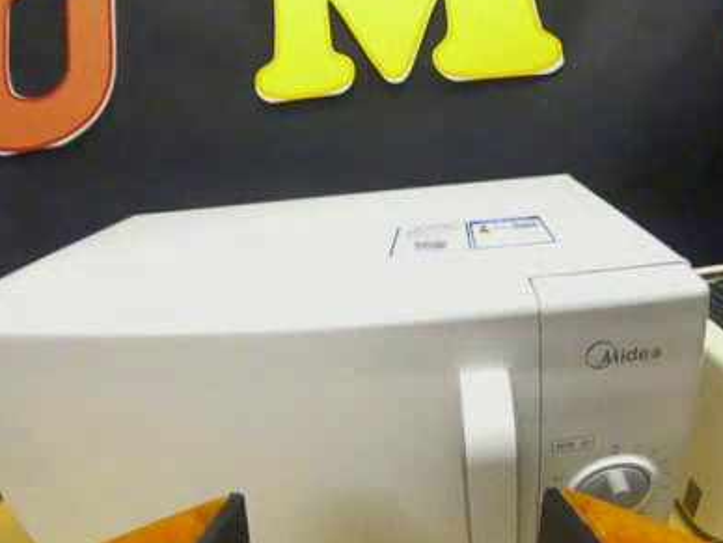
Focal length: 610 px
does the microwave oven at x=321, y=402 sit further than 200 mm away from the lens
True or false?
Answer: True
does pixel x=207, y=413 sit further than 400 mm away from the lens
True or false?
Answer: False
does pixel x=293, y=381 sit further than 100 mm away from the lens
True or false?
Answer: True
